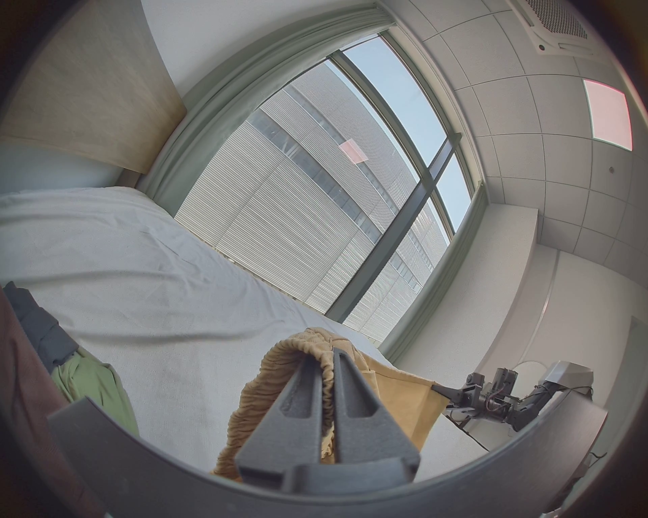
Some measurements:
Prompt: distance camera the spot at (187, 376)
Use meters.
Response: 0.205 m

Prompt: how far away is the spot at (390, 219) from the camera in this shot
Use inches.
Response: 58.8 in

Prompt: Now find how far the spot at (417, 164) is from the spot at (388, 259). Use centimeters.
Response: 99.8 cm

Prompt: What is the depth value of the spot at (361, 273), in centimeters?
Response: 144.1 cm

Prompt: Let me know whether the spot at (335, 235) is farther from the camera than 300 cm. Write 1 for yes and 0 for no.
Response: 0

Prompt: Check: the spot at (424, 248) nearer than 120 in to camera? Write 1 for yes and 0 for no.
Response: 1

